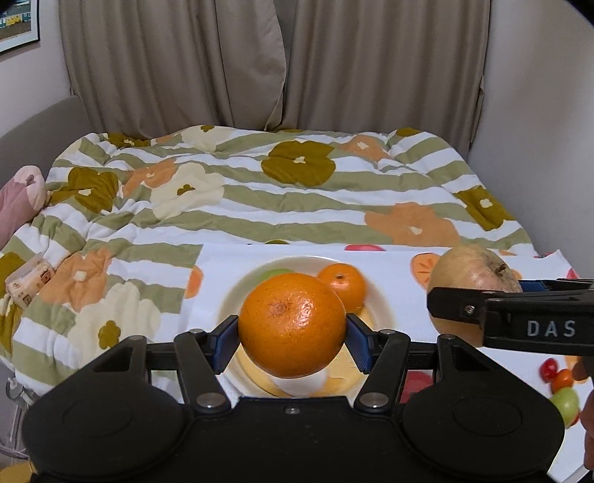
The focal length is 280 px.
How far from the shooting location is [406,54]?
967 mm

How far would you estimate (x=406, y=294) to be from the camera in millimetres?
353

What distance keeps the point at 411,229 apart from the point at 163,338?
68.6cm

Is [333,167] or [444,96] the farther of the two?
[444,96]

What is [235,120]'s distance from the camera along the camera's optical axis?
1.163 meters

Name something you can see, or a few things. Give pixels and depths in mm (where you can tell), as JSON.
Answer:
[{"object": "tissue pack", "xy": [30, 279]}, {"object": "flowered striped quilt", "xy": [260, 193], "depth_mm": 830}, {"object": "green fruit", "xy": [273, 274]}, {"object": "white plate", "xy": [382, 305], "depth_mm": 306}]

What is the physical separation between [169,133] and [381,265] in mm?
1361

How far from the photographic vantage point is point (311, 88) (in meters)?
1.131

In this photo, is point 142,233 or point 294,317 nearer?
point 294,317

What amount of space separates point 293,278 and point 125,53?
1.503m

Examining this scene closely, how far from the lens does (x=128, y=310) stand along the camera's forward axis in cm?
54.5

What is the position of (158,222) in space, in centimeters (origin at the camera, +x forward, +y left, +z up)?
(76.5, 40.5, 10.5)

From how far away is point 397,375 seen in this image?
7.2 cm

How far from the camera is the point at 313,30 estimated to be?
909mm

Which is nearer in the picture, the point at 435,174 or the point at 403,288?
the point at 403,288

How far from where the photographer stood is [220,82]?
1.043m

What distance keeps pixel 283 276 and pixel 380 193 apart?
0.762 meters

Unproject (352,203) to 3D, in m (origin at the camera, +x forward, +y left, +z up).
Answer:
(0.811, -0.182, 0.161)
